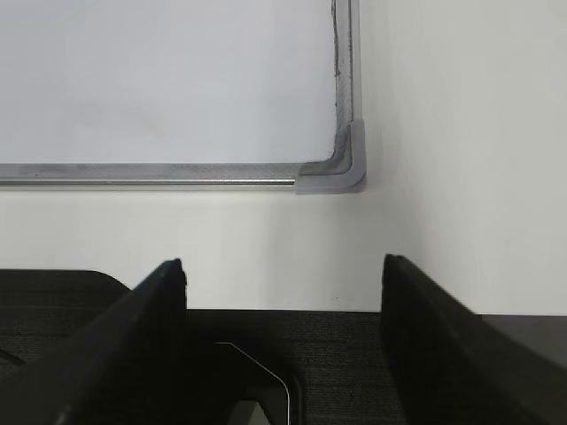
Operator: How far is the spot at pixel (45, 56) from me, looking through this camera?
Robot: ~12.9 in
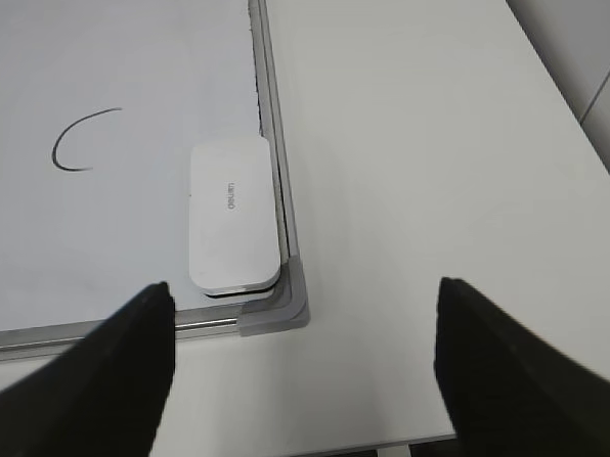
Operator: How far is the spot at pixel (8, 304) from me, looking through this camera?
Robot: ~13.8 in
